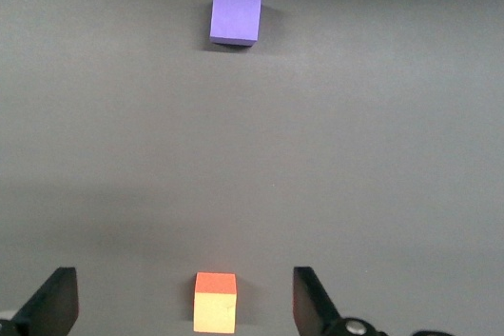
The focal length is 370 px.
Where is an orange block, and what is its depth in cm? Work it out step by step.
Location: (215, 303)
Edge pixels: (193, 302), (236, 304)
Size in pixels = sqrt((236 - 193)^2 + (304 - 302)^2) = 43 px
Physical size: about 6.2 cm
Depth = focal length * physical size / size in pixels = 370 * 6.2 / 43 = 53.3 cm
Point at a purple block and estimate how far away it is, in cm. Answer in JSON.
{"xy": [237, 15], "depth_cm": 46.8}
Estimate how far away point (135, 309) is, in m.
0.601
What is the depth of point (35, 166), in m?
0.571
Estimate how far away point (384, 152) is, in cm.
54.4
